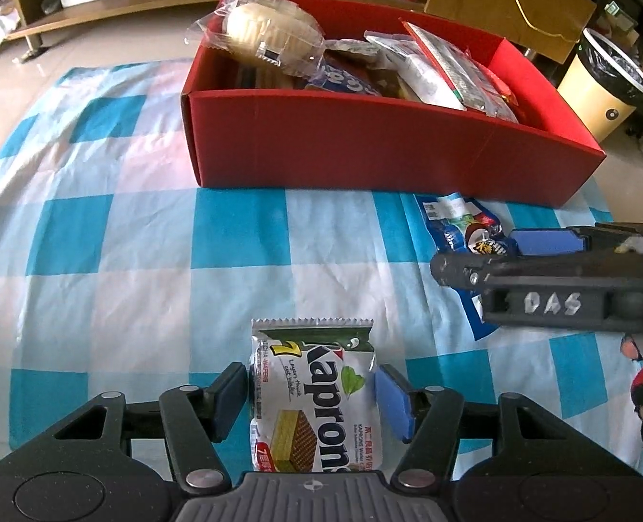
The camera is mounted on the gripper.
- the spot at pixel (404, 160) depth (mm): 203
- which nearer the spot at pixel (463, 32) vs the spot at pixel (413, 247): spot at pixel (413, 247)
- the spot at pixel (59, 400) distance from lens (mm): 137
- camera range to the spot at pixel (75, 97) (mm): 240
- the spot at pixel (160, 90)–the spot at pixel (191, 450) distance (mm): 282
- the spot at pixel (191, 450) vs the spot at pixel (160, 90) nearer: spot at pixel (191, 450)
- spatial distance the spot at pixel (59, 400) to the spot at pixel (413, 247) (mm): 218
